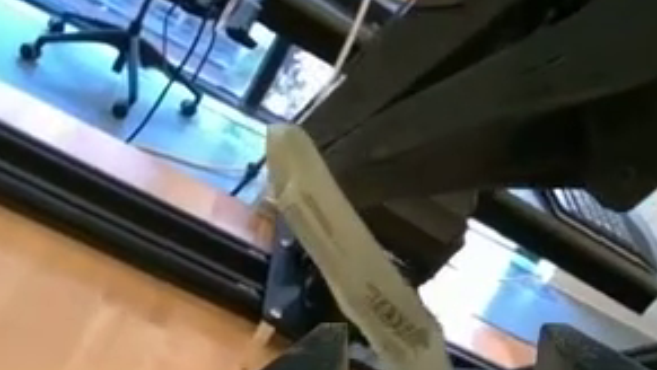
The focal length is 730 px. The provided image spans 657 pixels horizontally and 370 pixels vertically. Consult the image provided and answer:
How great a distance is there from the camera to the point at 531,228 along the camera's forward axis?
97.2 centimetres

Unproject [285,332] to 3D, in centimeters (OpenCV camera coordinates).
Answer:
(-3.1, 10.8, 52.8)

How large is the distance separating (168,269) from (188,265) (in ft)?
0.050

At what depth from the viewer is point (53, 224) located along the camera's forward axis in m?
0.514

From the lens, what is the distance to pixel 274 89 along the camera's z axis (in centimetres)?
342.5

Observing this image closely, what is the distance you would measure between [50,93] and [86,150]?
82.41 inches

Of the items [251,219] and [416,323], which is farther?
[251,219]

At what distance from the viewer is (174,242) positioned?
553 mm

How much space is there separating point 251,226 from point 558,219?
50.3 cm

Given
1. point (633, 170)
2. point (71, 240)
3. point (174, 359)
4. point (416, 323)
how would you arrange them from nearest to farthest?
point (416, 323) → point (633, 170) → point (174, 359) → point (71, 240)

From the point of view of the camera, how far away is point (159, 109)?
9.404 feet

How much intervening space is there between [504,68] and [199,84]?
3.092 meters

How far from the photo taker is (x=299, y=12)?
925 millimetres

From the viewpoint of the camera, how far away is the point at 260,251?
1.964 ft

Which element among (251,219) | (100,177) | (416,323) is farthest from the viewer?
(251,219)

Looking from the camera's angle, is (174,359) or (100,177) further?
(100,177)

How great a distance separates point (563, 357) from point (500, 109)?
0.047 meters

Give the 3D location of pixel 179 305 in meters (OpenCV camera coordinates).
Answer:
(-0.104, 0.085, 0.514)

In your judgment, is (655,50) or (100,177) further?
(100,177)

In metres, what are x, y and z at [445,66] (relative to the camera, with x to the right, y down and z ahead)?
(0.021, -0.020, 0.128)

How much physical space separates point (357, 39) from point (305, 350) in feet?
2.752

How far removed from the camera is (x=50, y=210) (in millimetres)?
511

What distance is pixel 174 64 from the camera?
3.073 meters
